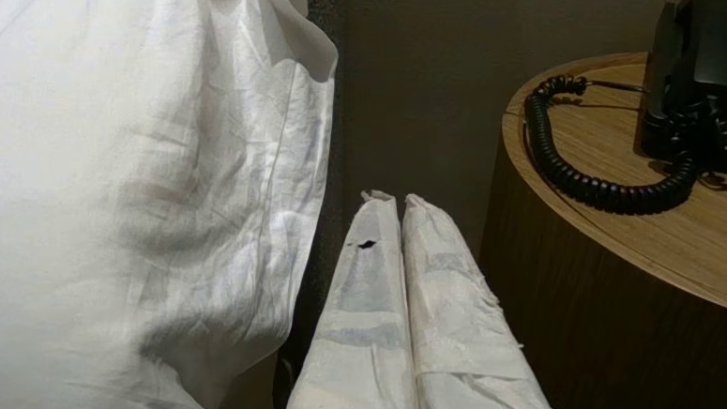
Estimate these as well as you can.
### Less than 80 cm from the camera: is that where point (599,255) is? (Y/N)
Y

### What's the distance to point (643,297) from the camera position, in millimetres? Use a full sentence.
In this image, the depth of point (643,297) is roughly 345 mm.

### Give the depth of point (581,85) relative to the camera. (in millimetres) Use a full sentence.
Relative to the camera, point (581,85) sits at a depth of 521 mm.

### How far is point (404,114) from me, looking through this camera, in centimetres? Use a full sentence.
Point (404,114) lies at roughly 78.1 cm from the camera.

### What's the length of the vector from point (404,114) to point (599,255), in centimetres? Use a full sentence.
The estimated distance from point (599,255) to point (404,114) is 45.3 cm.

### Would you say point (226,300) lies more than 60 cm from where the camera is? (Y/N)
N

